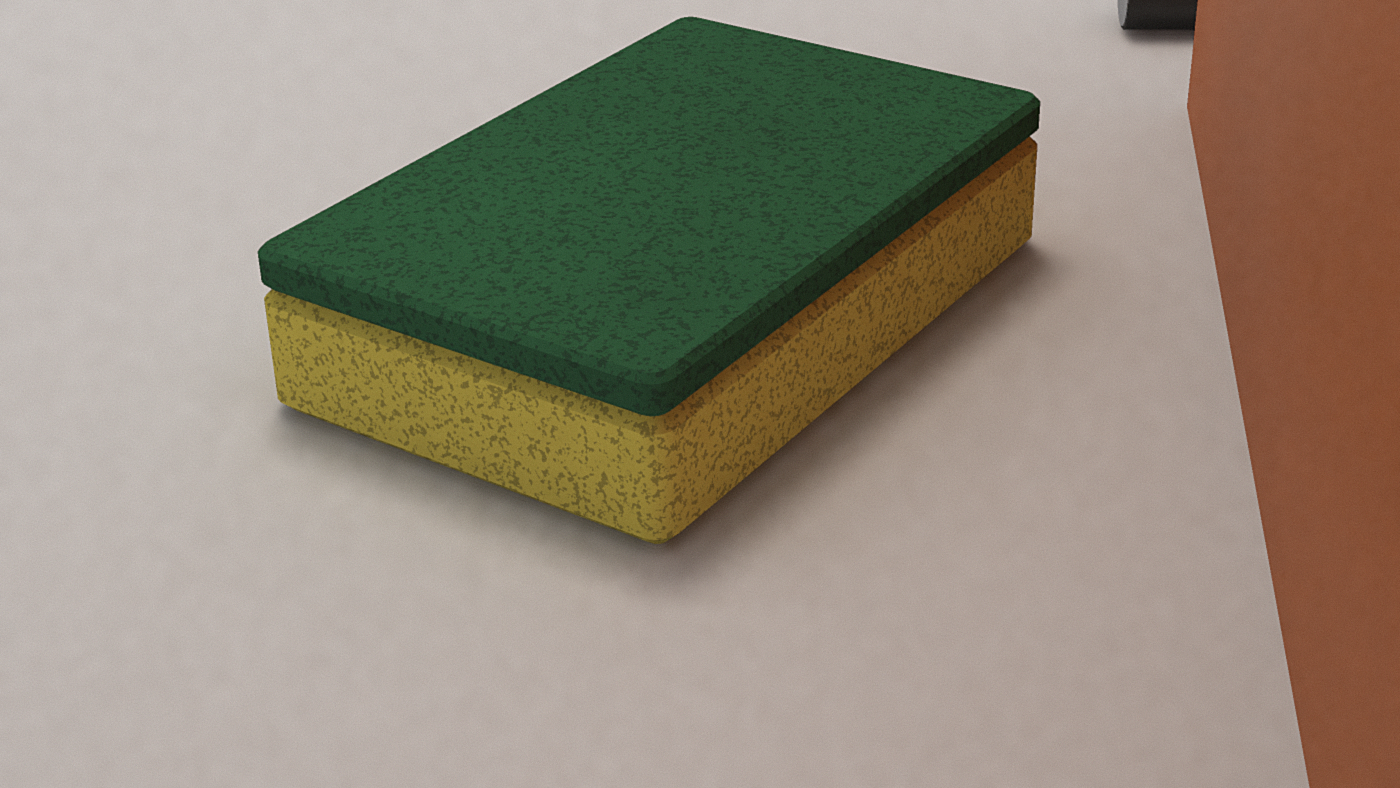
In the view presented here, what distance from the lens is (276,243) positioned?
284mm

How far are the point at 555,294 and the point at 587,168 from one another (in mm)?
38

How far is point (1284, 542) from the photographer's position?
0.249 meters

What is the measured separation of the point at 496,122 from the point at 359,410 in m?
0.056

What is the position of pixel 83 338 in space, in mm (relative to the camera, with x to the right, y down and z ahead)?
(-91, -8, 315)

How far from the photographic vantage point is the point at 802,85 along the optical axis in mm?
328

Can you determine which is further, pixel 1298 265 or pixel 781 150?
pixel 781 150

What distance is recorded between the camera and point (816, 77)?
330 millimetres

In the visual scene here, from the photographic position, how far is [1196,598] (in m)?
0.254

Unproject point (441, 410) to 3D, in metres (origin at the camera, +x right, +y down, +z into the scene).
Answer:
(-0.033, 0.002, 0.275)

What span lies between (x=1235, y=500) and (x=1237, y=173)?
0.058 m

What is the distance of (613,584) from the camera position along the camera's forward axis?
25.9 cm

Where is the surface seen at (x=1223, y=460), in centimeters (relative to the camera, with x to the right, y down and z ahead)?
(6.9, 0.9, 28.0)

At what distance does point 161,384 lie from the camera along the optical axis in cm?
30.3

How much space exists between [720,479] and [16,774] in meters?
0.091

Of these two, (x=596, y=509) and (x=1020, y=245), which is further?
(x=1020, y=245)

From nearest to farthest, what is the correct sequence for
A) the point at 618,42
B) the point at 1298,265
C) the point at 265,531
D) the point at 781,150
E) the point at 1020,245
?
the point at 1298,265
the point at 265,531
the point at 781,150
the point at 1020,245
the point at 618,42

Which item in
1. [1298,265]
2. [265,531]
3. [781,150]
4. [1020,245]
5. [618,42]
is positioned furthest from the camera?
[618,42]

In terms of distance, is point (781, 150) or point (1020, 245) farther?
point (1020, 245)

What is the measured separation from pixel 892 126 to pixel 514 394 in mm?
80

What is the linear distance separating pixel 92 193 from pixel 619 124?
3.92 inches

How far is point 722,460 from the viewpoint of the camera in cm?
26.9

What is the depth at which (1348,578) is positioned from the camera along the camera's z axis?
8.23 inches
